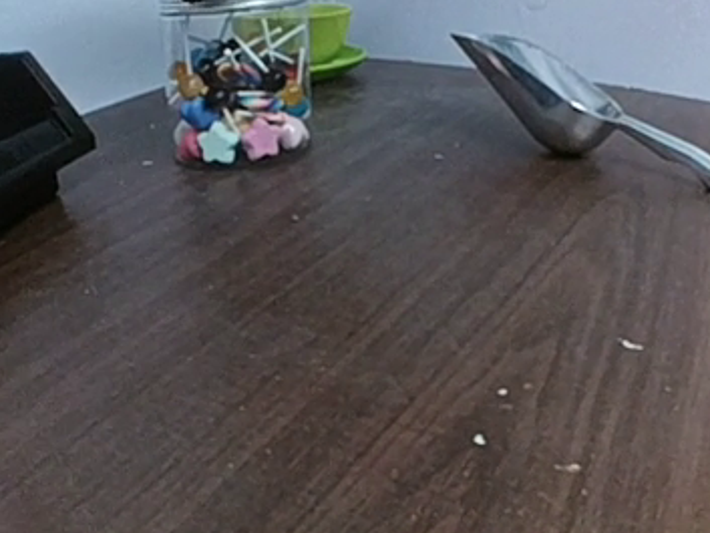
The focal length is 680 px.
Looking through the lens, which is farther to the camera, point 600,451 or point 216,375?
point 216,375

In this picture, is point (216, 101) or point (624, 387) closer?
point (624, 387)

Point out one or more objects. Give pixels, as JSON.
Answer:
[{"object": "clear jar", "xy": [234, 67]}]

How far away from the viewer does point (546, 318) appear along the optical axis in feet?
0.721

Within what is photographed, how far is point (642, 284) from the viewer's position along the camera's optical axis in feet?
0.774

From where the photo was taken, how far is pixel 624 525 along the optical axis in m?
0.139

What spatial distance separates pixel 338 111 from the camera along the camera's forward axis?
0.470 m

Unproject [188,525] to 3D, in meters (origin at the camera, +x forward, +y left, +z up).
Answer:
(0.151, 0.041, -0.061)

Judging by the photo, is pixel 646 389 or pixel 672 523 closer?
pixel 672 523

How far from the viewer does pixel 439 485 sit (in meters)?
0.158

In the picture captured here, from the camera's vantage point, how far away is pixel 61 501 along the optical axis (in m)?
0.158

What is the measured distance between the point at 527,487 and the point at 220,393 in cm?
9.3

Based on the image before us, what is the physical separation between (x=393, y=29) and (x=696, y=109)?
1.163 feet

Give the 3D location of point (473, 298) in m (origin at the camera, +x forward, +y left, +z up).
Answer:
(0.235, -0.042, -0.011)

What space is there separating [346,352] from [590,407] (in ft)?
0.250

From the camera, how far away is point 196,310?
239 mm

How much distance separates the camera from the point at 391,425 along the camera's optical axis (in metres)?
0.179

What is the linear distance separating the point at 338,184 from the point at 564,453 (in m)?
0.211
